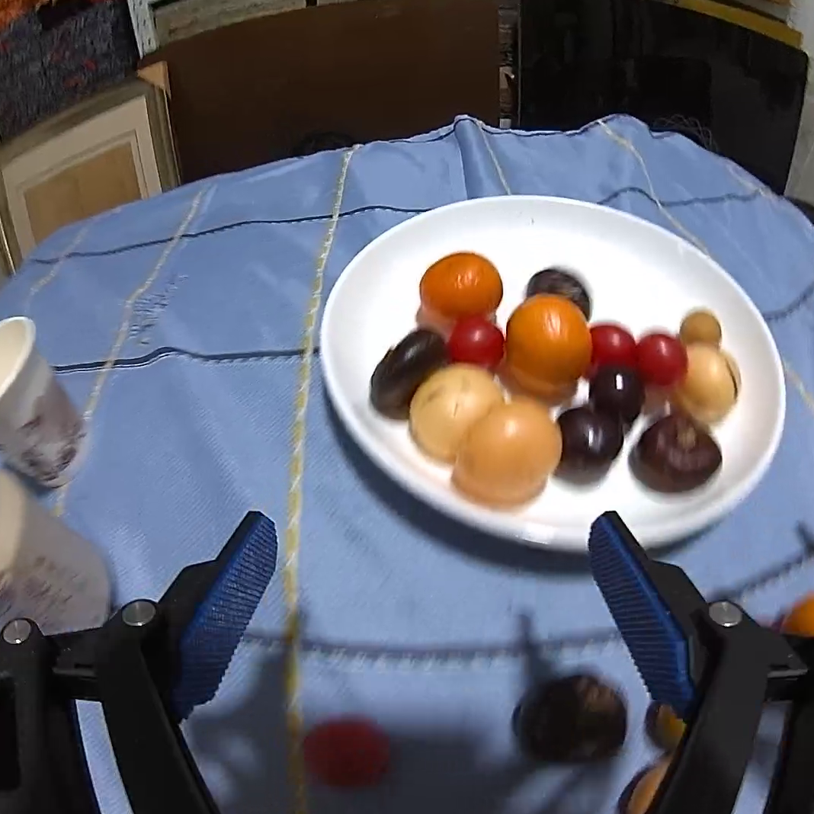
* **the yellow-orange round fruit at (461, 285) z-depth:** 241mm
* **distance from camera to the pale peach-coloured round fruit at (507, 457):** 175mm
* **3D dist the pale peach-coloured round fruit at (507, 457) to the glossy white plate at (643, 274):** 200mm
